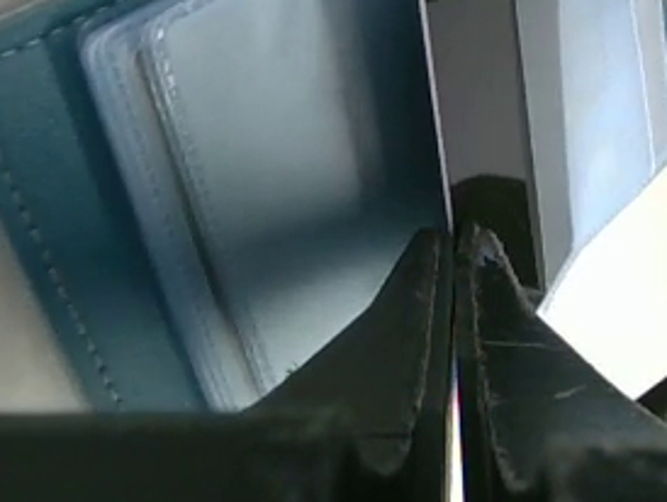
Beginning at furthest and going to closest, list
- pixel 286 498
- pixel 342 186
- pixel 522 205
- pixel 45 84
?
pixel 522 205 → pixel 342 186 → pixel 45 84 → pixel 286 498

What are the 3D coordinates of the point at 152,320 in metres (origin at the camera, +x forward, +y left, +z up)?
(0.134, 0.024, -0.009)

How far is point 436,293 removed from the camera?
0.376 feet

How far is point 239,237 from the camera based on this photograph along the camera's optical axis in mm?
136

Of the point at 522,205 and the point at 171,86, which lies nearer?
the point at 171,86

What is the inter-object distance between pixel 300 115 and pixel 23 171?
0.039 meters

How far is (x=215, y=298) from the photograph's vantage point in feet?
0.450

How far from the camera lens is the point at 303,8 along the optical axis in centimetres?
13.1

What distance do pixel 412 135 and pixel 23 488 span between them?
0.125 meters

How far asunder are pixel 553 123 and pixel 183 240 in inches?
3.17

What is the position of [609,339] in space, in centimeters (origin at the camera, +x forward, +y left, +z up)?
(24.4, -7.2, -2.3)

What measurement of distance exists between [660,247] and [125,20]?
0.179 metres

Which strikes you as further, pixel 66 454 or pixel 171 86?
pixel 171 86

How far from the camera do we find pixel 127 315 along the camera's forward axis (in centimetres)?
13.1

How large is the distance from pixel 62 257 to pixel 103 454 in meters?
0.091

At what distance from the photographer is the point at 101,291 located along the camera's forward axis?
5.03 inches

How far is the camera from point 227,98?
0.415ft

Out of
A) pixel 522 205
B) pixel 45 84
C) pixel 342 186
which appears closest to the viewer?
pixel 45 84

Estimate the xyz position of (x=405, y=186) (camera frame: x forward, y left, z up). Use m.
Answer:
(0.157, -0.012, 0.011)

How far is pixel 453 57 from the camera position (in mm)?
149

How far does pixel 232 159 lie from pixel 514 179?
6.2 cm

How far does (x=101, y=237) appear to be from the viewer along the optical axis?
125 millimetres

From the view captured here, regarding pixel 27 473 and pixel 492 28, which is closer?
pixel 27 473
